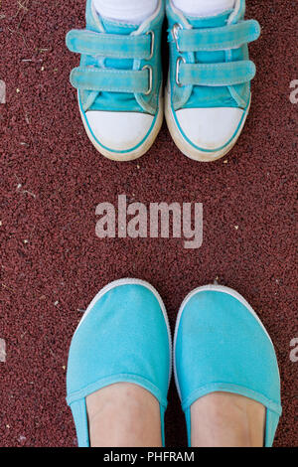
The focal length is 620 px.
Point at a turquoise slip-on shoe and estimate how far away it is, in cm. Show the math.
Location: (120, 349)
Endpoints: (78, 444), (148, 283)
Apparent size = sqrt((148 - 78)^2 + (444 - 283)^2) = 176 px
Real size: about 15.8 cm
Depth = focal length * real size / apparent size = 620 * 15.8 / 176 = 55.7 cm
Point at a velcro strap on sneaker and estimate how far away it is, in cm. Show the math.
Location: (109, 45)
Endpoints: (67, 41), (151, 48)
Apparent size = sqrt((151 - 67)^2 + (48 - 41)^2) = 84 px
Real size: about 7.1 cm
Depth = focal length * real size / apparent size = 620 * 7.1 / 84 = 52.4 cm
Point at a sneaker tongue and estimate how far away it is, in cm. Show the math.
Location: (210, 58)
Endpoints: (210, 17), (210, 105)
Apparent size = 105 - 17 = 88 px
Real size: about 7.5 cm
Depth = focal length * real size / apparent size = 620 * 7.5 / 88 = 52.8 cm
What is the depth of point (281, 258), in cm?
56.8
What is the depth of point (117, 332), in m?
0.561
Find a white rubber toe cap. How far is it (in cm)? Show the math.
Location: (119, 128)
Endpoints: (89, 126), (148, 130)
Apparent size = sqrt((148 - 89)^2 + (130 - 126)^2) = 59 px
Real size: about 5.0 cm
Depth = focal length * real size / apparent size = 620 * 5.0 / 59 = 52.5 cm
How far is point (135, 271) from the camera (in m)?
0.572
